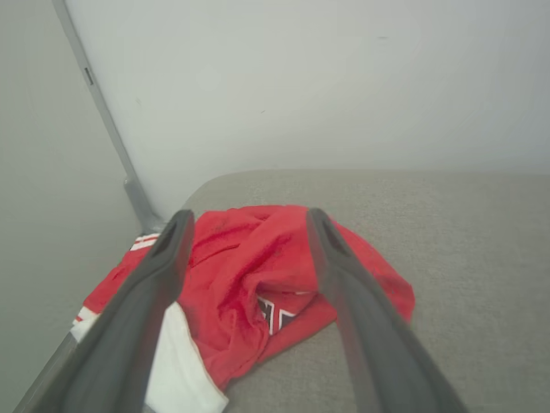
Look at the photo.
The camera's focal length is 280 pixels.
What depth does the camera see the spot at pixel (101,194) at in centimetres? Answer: The spot at pixel (101,194) is at a depth of 65.6 cm.
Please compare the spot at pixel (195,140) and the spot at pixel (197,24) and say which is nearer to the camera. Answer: Between the spot at pixel (195,140) and the spot at pixel (197,24), the lens is nearest to the spot at pixel (197,24).
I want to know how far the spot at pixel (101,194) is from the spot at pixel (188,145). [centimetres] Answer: The direct distance between the spot at pixel (101,194) and the spot at pixel (188,145) works out to 24.4 cm.
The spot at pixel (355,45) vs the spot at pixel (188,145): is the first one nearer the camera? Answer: Yes.
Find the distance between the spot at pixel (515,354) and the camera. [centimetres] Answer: The distance between the camera and the spot at pixel (515,354) comes out to 20.4 cm.
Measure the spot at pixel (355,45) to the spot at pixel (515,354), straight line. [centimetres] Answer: Measured in 3D, the distance from the spot at pixel (355,45) to the spot at pixel (515,354) is 46.5 cm.
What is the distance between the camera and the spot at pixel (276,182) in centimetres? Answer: The spot at pixel (276,182) sits 43.9 cm from the camera.
